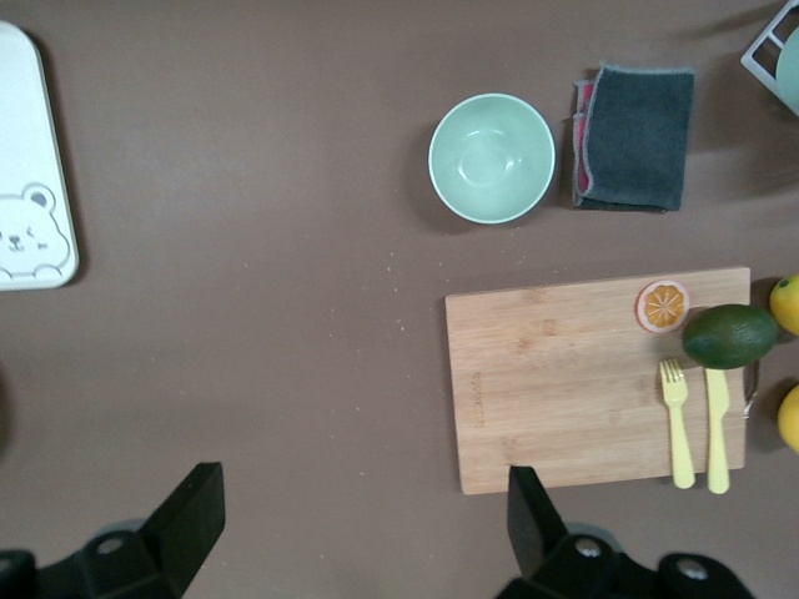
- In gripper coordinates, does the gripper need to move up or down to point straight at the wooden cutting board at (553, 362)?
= down
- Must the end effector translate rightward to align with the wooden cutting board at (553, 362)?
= Yes.
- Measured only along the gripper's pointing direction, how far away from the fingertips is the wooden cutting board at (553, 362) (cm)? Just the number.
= 36.1
